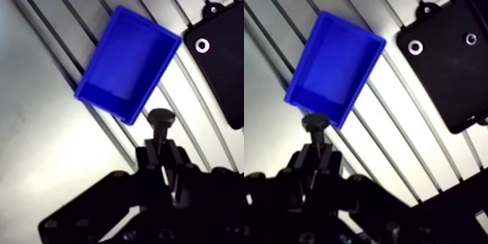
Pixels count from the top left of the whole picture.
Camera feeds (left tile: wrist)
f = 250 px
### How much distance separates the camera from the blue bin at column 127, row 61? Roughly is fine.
42 centimetres

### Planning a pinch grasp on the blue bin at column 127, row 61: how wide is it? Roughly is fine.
10 centimetres

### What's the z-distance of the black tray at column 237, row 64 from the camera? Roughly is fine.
39 centimetres

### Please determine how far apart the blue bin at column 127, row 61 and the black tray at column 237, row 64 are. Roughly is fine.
20 centimetres

